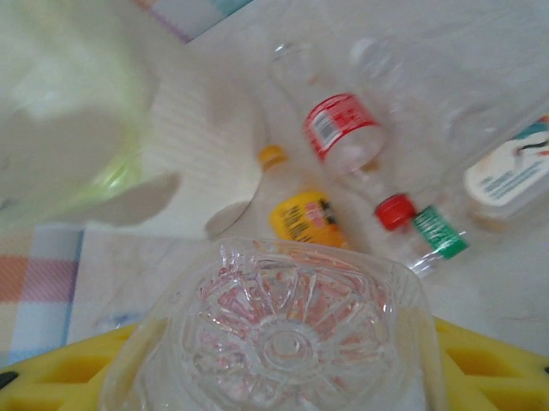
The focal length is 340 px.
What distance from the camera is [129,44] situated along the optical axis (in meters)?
0.25

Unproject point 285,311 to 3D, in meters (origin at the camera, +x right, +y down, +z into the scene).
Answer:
(0.004, 0.025, 0.080)

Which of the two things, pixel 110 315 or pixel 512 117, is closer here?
pixel 512 117

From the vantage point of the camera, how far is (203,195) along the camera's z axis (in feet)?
1.18

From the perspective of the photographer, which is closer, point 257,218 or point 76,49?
point 76,49

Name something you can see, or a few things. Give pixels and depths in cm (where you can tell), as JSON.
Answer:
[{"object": "clear plastic bottle", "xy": [287, 330]}, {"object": "pale-yellow bin", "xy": [60, 111], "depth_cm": 22.0}]

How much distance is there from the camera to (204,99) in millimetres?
331

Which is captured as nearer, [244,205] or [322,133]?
[322,133]

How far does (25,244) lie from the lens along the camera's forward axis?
66.6 centimetres

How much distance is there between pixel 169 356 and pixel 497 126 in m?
0.28

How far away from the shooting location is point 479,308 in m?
0.25

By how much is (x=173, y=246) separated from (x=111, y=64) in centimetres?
31.2

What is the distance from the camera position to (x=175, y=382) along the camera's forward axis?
64 mm

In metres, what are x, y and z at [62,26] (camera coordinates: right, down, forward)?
(-0.129, -0.112, 0.207)

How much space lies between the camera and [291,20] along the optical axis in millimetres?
448

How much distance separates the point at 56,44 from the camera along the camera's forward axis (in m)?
0.21

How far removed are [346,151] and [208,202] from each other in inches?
6.37

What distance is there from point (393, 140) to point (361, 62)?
99 mm
